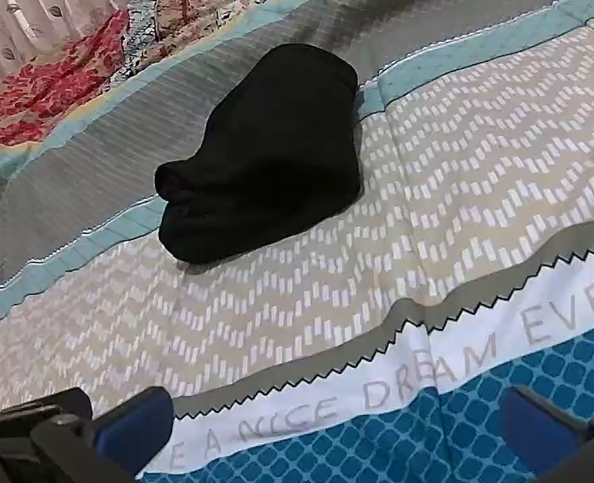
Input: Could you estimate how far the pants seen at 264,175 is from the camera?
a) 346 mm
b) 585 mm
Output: a
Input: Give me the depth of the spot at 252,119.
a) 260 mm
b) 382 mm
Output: b
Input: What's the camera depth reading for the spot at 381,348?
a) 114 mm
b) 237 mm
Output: b
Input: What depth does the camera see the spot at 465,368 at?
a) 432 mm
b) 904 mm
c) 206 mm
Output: c
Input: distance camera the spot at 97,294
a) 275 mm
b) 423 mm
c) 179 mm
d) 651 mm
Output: b
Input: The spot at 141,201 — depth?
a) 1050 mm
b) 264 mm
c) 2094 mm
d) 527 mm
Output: d
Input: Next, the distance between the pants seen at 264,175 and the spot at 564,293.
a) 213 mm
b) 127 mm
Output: a
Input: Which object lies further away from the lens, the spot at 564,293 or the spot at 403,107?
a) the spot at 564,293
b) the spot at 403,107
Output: b
